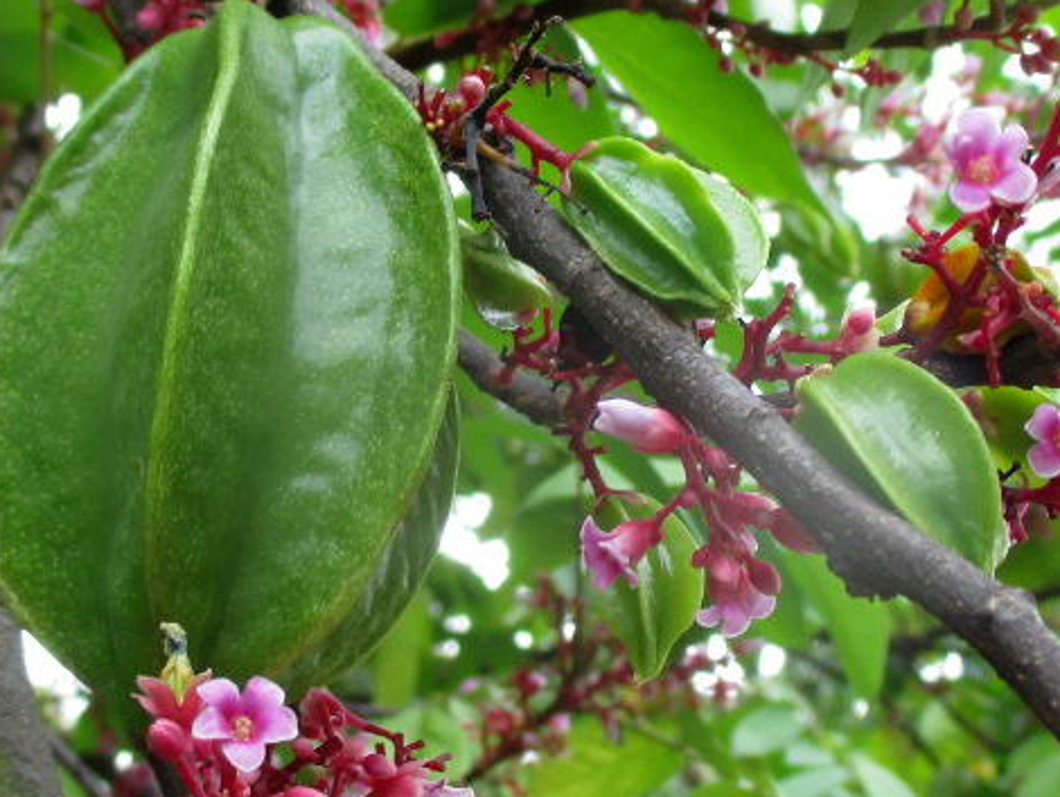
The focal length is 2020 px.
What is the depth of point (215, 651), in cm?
21.8
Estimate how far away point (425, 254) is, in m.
0.227
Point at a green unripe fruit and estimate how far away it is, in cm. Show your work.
Position in the image: (219, 366)
Opposite edges: (131, 685), (294, 21)
Apparent span = √((294 − 131)² + (685 − 21)²) = 684 px
Actual span ≈ 7.5 cm
Depth = focal length × actual span ÷ apparent span = 2020 × 7.5 ÷ 684 = 22.1 cm
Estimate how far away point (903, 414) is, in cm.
20.6
